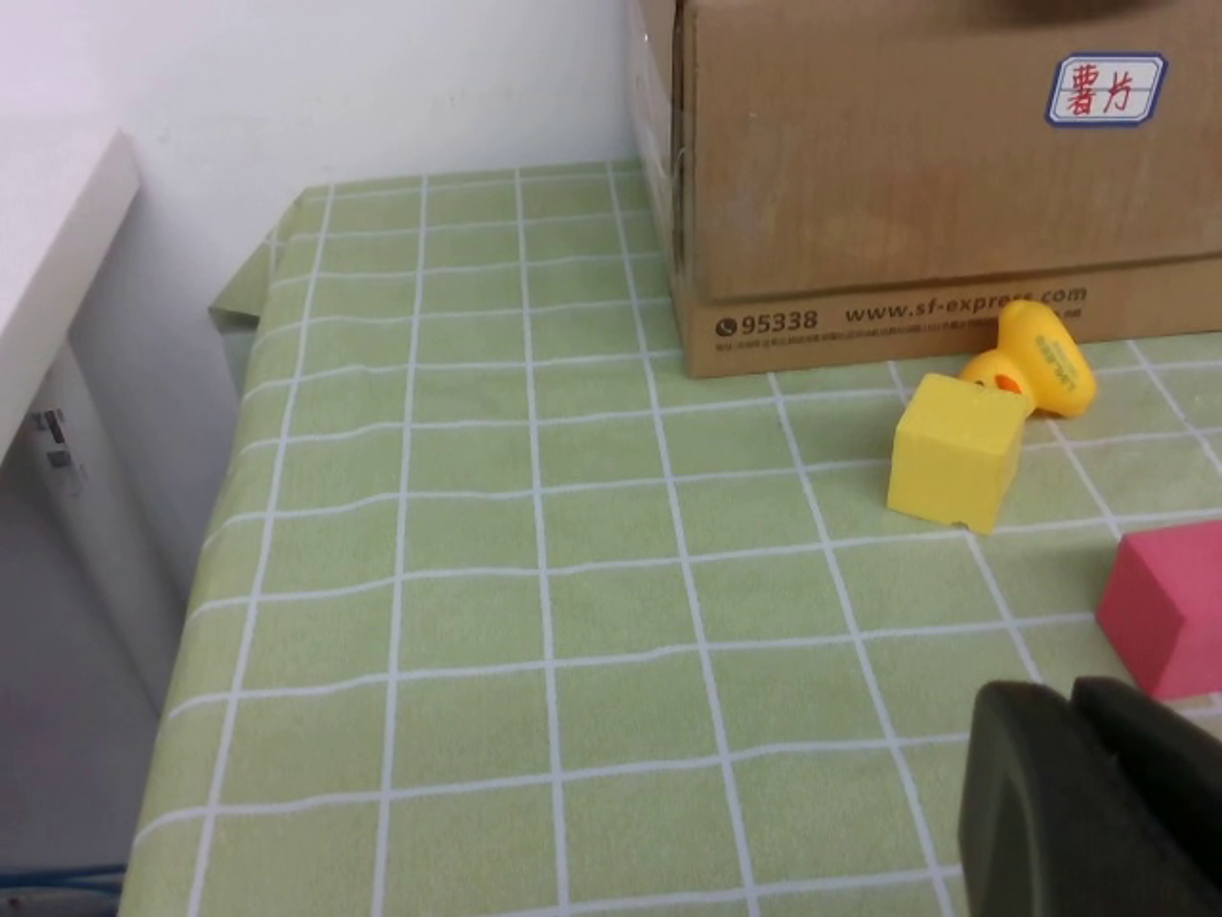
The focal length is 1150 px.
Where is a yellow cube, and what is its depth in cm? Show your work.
Location: (961, 428)
Endpoints: (939, 523), (972, 385)
Apparent size = sqrt((972 - 939)^2 + (523 - 385)^2) = 142 px
Physical size: about 4.7 cm
Distance = focal length * physical size / apparent size = 1150 * 4.7 / 142 = 38.1 cm
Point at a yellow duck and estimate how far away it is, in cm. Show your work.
Location: (1037, 362)
Endpoints: (999, 340), (1097, 386)
Apparent size = sqrt((1097 - 999)^2 + (386 - 340)^2) = 108 px
Physical size: about 3.7 cm
Distance = focal length * physical size / apparent size = 1150 * 3.7 / 108 = 39.4 cm
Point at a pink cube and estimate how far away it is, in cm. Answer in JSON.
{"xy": [1159, 610], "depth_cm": 32.5}
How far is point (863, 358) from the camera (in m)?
0.46
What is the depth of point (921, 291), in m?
0.44
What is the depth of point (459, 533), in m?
0.40
